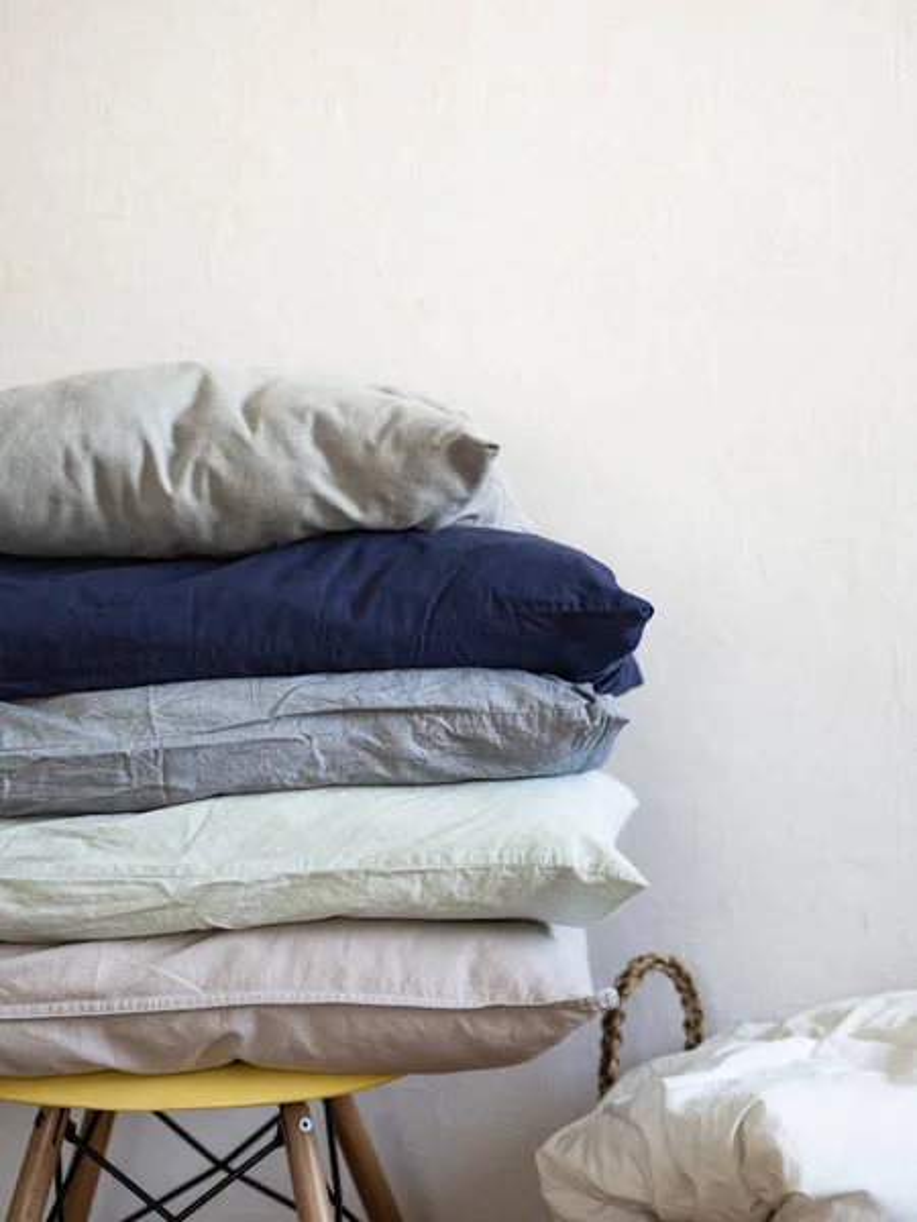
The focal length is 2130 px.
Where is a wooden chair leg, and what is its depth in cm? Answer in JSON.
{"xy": [304, 1165], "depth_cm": 176.9}
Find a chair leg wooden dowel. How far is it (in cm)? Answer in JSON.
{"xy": [363, 1161], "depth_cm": 205.9}
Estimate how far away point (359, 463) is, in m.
1.803
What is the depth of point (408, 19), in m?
2.210
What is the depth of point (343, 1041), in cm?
171.2
